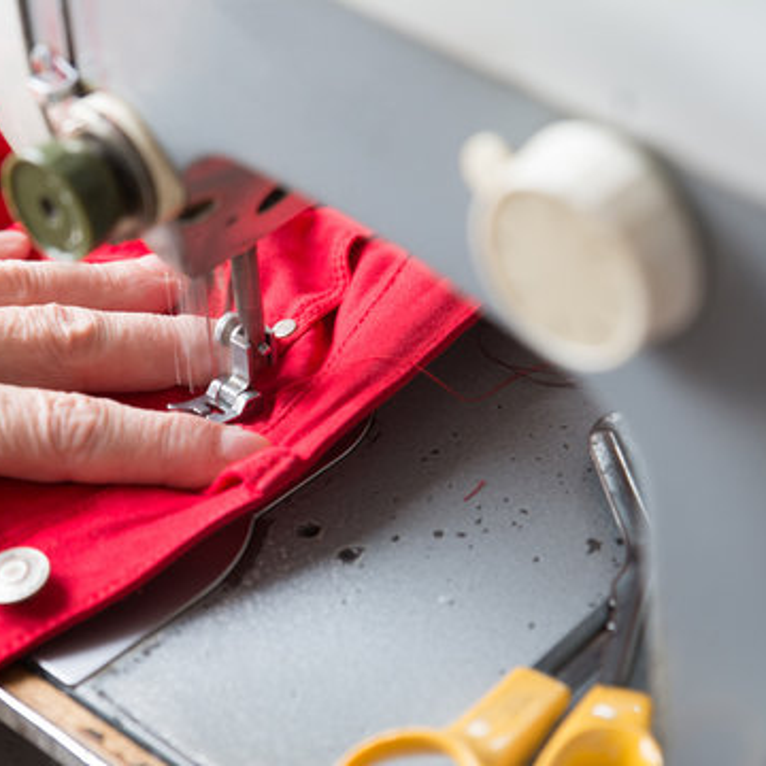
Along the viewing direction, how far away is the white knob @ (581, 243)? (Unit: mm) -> 365mm.
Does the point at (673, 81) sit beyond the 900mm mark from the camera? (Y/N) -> N.
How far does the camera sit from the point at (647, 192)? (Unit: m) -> 0.358m.
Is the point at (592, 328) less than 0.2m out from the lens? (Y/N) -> N.
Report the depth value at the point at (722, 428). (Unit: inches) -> 14.7in.
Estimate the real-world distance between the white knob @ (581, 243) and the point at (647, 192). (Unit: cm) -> 1.5cm.
